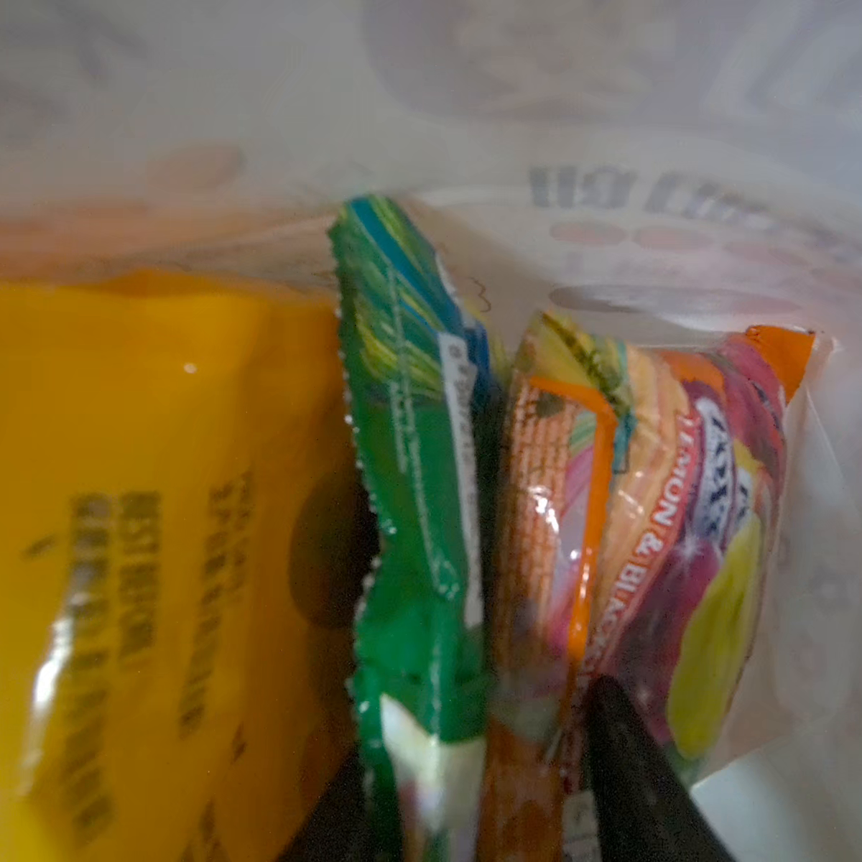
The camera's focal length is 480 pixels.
If I'm facing the camera, should I look to my left or right of the green packet seen at column 425, row 393 to find the yellow packet seen at column 95, row 498?
Answer: right
So that the arms' paths don't cross, which object should the left-hand arm in the image handle, the green packet seen at column 425, row 393 or the yellow packet seen at column 95, row 498?
Answer: the yellow packet
